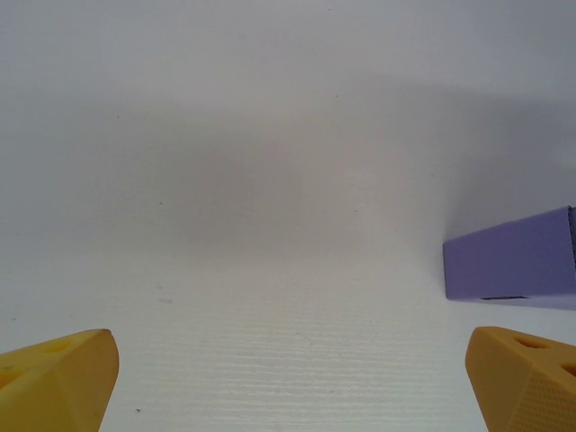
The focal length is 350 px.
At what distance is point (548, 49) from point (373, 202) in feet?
0.812

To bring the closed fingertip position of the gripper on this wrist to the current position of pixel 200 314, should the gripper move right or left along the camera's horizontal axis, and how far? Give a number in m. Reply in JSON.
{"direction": "left", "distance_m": 0.055}

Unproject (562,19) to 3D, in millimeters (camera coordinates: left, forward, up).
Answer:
(-273, 344, 193)

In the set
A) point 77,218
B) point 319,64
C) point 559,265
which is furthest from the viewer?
point 319,64

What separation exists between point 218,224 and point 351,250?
0.094m

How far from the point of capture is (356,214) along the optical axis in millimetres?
255

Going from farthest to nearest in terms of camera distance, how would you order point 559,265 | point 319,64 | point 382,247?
point 319,64 > point 382,247 > point 559,265

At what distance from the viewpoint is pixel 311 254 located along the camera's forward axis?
241 millimetres

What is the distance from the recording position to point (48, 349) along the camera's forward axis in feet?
0.258

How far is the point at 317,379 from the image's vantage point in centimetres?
21.8

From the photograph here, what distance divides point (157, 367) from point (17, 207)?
13.0 cm

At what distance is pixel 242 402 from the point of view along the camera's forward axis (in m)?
0.206

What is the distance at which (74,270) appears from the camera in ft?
0.695

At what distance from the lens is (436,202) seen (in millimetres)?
269

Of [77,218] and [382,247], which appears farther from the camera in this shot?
[382,247]

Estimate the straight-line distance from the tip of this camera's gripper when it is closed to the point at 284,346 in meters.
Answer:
0.137

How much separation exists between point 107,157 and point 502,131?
12.27 inches

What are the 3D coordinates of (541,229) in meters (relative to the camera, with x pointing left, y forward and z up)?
(-0.129, 0.176, -0.007)

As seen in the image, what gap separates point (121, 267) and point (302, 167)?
138mm

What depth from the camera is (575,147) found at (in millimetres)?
309

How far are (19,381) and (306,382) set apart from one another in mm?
178

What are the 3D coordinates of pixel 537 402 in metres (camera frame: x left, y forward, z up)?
(-0.050, 0.069, -0.037)

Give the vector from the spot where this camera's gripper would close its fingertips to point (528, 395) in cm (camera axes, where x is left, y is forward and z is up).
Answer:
(-4.8, -2.2, -0.2)

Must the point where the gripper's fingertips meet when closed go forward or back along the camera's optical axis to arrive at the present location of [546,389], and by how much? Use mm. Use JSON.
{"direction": "back", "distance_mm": 26}

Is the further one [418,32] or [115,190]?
[418,32]

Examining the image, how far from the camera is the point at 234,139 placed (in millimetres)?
252

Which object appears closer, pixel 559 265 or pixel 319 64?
pixel 559 265
